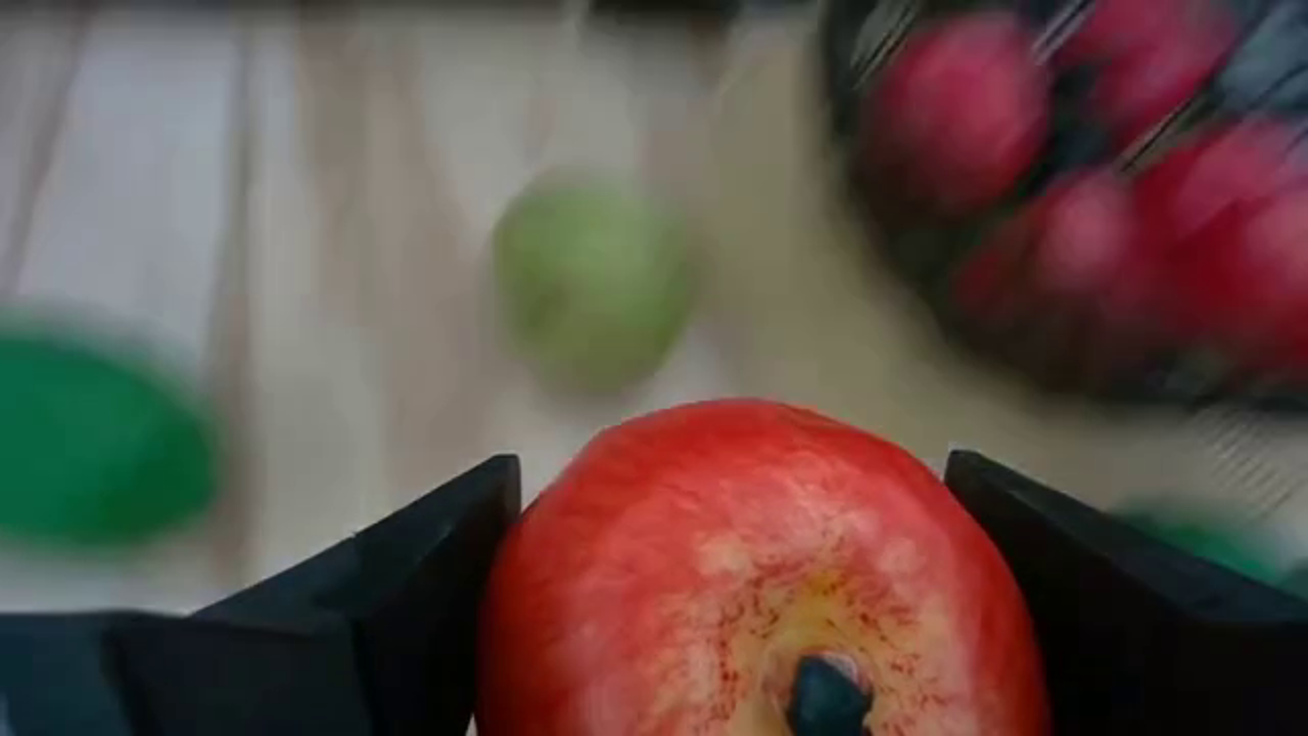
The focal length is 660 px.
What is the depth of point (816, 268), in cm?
32.2
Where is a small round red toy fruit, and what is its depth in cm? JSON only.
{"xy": [751, 585], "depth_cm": 6.9}
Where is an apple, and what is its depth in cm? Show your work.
Position in the image: (593, 264)
Opposite edges: (502, 295), (690, 265)
Apparent span = sqrt((690 - 502)**2 + (295 - 265)**2) = 190 px
Actual span ~ 6.9 cm
Distance from the camera = focal length * actual span / apparent span = 660 * 6.9 / 190 = 24.0 cm
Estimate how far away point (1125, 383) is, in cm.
28.4
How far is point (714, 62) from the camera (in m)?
0.375
